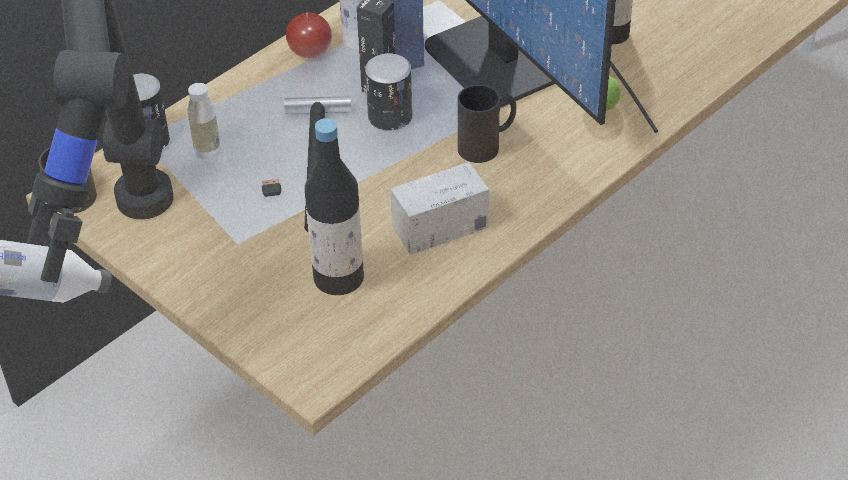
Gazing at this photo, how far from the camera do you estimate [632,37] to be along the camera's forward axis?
266.9 centimetres

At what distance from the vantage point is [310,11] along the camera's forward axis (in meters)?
3.162

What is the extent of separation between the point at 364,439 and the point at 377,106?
0.833 m

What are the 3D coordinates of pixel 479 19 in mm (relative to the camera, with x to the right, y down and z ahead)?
(98, -391, 2696)

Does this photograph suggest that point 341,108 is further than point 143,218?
Yes

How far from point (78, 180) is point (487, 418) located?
4.503ft

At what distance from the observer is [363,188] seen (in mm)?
2412

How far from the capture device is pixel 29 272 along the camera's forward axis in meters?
1.887

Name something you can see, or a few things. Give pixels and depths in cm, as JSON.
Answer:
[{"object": "monitor", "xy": [533, 49], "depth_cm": 248.2}, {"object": "box", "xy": [440, 208], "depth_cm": 226.7}]

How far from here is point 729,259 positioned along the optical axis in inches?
132.23

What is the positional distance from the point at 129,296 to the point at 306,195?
3.814ft

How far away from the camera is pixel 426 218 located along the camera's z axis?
2268 millimetres

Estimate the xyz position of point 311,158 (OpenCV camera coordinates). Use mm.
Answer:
(-180, -130, 2427)

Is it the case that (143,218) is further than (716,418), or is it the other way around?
(716,418)

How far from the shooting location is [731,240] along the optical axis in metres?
3.399

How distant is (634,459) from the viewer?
9.795 feet

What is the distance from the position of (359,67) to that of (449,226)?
0.450 meters

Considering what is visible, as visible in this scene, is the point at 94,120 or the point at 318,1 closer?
the point at 94,120
